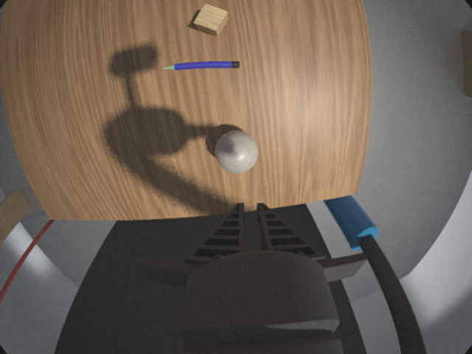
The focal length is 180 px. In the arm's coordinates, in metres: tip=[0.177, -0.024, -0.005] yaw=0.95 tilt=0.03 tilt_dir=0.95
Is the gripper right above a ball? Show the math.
Ball: pixel (236, 151)
Spot straight below the gripper: (243, 158)
Offset right in the image ≈ -0.009 m
Offset up in the image ≈ 0.009 m
Image right, in the arm's axes = (cos(yaw), sin(yaw)) = (cos(0.95), sin(0.95)) = (0.582, 0.813)
Image up, in the arm's axes = (-sin(yaw), cos(yaw)) = (-0.813, 0.582)
Move = offset right × image right + offset up × image up = -0.009 × (0.582, 0.813) + 0.009 × (-0.813, 0.582) = (-0.013, -0.002) m
Goal = tip + move = (0.177, -0.024) + (-0.013, -0.002) = (0.164, -0.026) m
Distance to move = √((-0.013)² + (-0.002)²) = 0.013 m
Lined up (within 0.02 m)? 0.013 < 0.02, so yes
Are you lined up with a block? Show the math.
Block: pixel (211, 20)
Spot straight below the gripper: (243, 158)
Offset right in the image ≈ -0.037 m
Offset up in the image ≈ 0.167 m
Image right, in the arm's axes = (cos(yaw), sin(yaw)) = (cos(0.95), sin(0.95)) = (0.582, 0.813)
Image up, in the arm's axes = (-sin(yaw), cos(yaw)) = (-0.813, 0.582)
Move = offset right × image right + offset up × image up = -0.037 × (0.582, 0.813) + 0.167 × (-0.813, 0.582) = (-0.157, 0.067) m
Goal = tip + move = (0.177, -0.024) + (-0.157, 0.067) = (0.020, 0.043) m
Distance to move = √((-0.157)² + 0.067²) = 0.171 m
Lined up (within 0.02 m)? 0.171 ≥ 0.02, so no
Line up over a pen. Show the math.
Pen: pixel (203, 65)
Spot straight below the gripper: (243, 158)
Offset right in the image ≈ -0.049 m
Offset up in the image ≈ 0.111 m
Image right, in the arm's axes = (cos(yaw), sin(yaw)) = (cos(0.95), sin(0.95)) = (0.582, 0.813)
Image up, in the arm's axes = (-sin(yaw), cos(yaw)) = (-0.813, 0.582)
Move = offset right × image right + offset up × image up = -0.049 × (0.582, 0.813) + 0.111 × (-0.813, 0.582) = (-0.119, 0.025) m
Goal = tip + move = (0.177, -0.024) + (-0.119, 0.025) = (0.058, 0.001) m
Distance to move = √((-0.119)² + 0.025²) = 0.122 m
Lined up before moving (within 0.02 m)? 0.122 ≥ 0.02, so no
